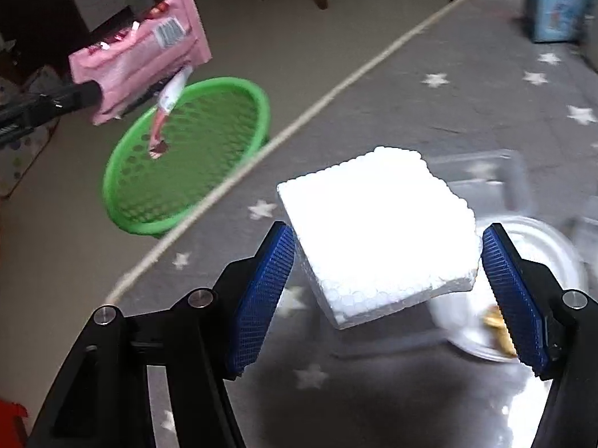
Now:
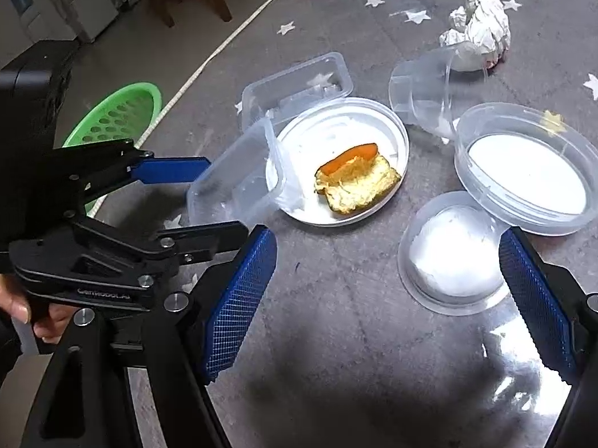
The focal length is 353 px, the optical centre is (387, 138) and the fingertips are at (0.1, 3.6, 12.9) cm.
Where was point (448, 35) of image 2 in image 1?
out of view
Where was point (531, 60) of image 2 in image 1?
out of view
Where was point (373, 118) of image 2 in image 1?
[548, 245]
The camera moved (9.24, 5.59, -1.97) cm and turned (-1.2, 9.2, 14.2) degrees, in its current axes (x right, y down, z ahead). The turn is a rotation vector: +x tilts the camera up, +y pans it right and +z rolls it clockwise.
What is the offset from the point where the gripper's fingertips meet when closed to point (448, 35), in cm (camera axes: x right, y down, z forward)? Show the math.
Match in image 1: out of view, so can't triangulate
Depth by eye ≈ 25.3 cm
Right of the camera ≈ 4.5 cm
Down from the camera ≈ -7.7 cm
From the fingertips = (right, down, depth) - fingertips = (4.5, -7.7, 25.3) - (0.1, 3.6, 12.9) = (4.4, -11.3, 12.4) cm
Between the fingers? no
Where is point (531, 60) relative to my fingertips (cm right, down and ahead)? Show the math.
Match in image 1: out of view, so can't triangulate
Depth by eye ≈ 27.4 cm
Right of the camera ≈ 12.1 cm
Down from the camera ≈ -6.5 cm
From the fingertips = (right, down, depth) - fingertips = (12.1, -6.5, 27.4) - (0.1, 3.6, 12.9) = (12.0, -10.1, 14.5) cm
Between the fingers? no
